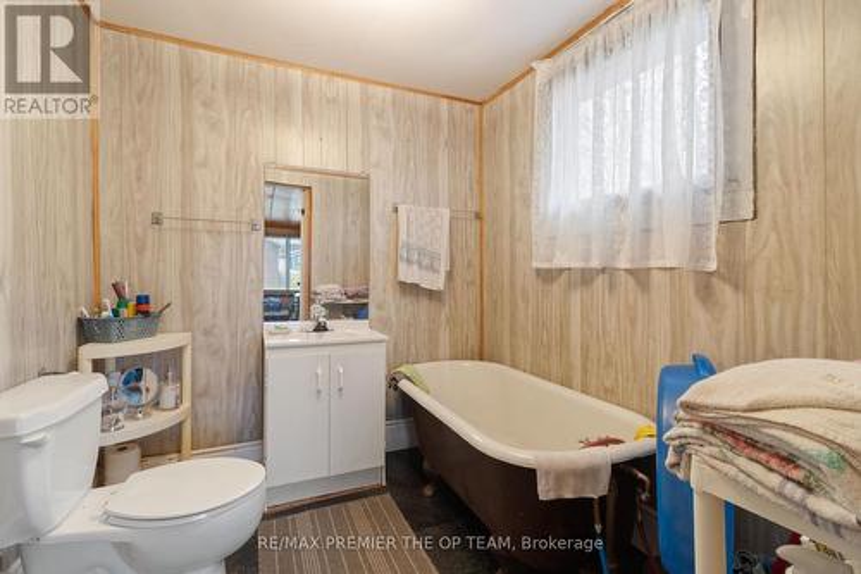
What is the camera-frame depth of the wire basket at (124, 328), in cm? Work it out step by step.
Opposite edges: (77, 331), (160, 326)
Actual size across the view ≈ 37.4 cm
Apparent size = √((160 − 77)² + (331 − 326)²) = 83 px
Focal length ≈ 400 px
Depth = focal length × actual size ÷ apparent size = 400 × 37.4 ÷ 83 = 180.2 cm
